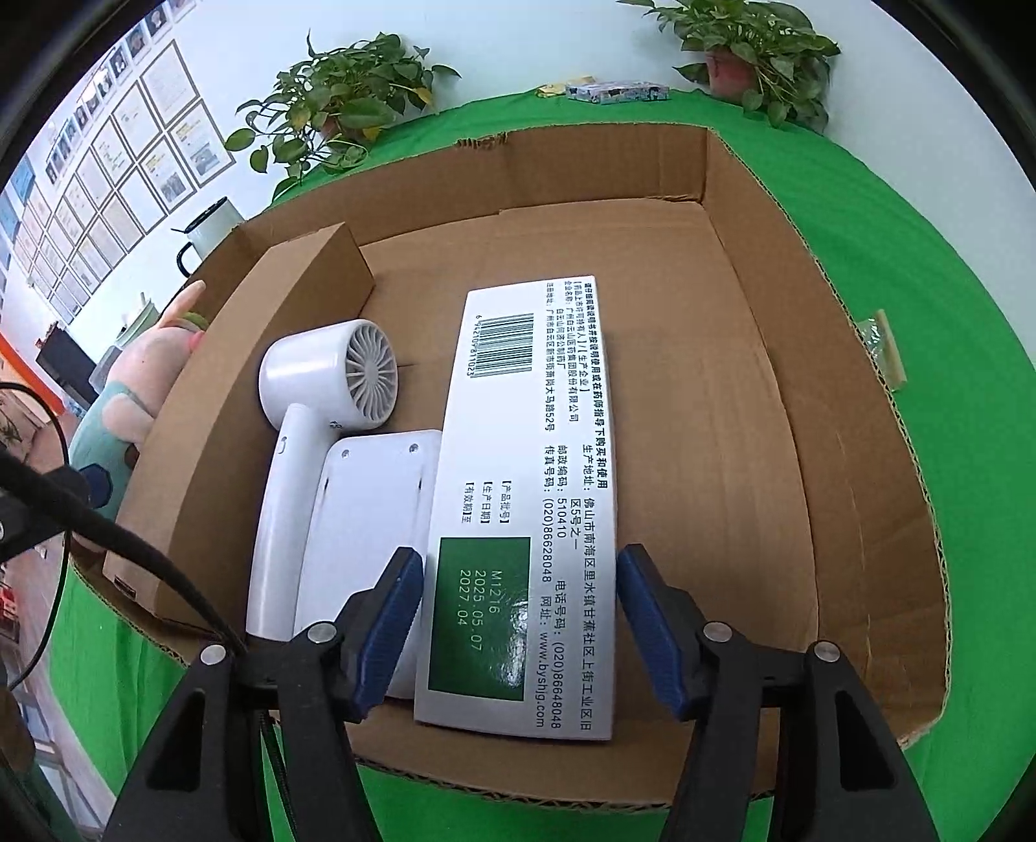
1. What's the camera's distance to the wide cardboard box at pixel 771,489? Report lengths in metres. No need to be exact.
About 0.14 metres
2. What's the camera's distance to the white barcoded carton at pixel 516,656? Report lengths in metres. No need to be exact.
About 0.11 metres
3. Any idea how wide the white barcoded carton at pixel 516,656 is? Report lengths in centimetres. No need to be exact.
About 6 centimetres
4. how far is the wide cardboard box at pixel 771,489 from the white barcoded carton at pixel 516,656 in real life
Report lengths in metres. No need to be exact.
About 0.12 metres
